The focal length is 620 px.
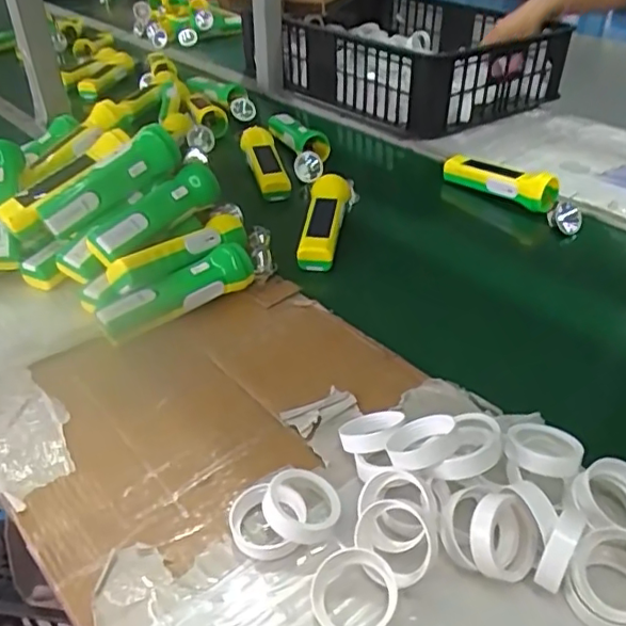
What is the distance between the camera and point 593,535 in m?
0.390

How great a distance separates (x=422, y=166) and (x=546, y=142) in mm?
223

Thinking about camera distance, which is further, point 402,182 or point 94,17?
point 94,17

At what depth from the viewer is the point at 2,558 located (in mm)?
932

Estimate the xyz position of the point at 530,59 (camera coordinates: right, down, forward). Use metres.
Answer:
(0.390, -0.454, 1.093)

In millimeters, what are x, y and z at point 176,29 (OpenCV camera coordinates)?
(-353, -733, 1597)

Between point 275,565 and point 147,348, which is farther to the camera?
point 147,348

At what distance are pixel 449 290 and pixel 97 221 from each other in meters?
0.491

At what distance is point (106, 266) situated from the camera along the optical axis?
24.48 inches

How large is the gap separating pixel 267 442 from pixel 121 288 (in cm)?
22.1

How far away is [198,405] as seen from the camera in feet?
1.757

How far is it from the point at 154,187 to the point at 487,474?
46.9 cm

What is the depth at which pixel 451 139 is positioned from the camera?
1025 mm

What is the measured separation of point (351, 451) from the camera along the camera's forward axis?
463 mm

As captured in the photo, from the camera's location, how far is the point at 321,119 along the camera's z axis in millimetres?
1161

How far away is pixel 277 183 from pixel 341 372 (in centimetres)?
39.4

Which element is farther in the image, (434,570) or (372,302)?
(372,302)

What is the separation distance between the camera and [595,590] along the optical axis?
391 mm

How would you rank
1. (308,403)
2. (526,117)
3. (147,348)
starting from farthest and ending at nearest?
1. (526,117)
2. (147,348)
3. (308,403)

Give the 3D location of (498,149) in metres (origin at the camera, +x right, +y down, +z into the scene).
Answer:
(0.305, -0.268, 1.004)

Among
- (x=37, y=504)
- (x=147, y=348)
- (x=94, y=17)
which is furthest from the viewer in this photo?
(x=94, y=17)

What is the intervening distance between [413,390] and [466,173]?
44.9cm

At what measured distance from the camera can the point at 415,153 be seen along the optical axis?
100.2cm
